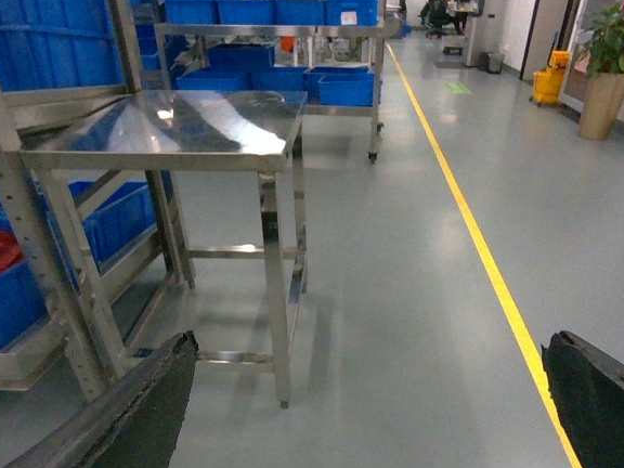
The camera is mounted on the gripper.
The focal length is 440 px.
d_depth(the spot at pixel (135, 239), the spot at pixel (120, 33)) (meters) = 0.30
d_depth(the spot at pixel (10, 27), the spot at pixel (267, 168)) (meters) = 0.21
more distant: the spot at pixel (116, 237) or the spot at pixel (29, 327) = spot at pixel (116, 237)
lens-to-spot at pixel (66, 345) distance (meters) = 1.13
the spot at pixel (66, 345) → the spot at pixel (135, 239) length (meters) = 0.57
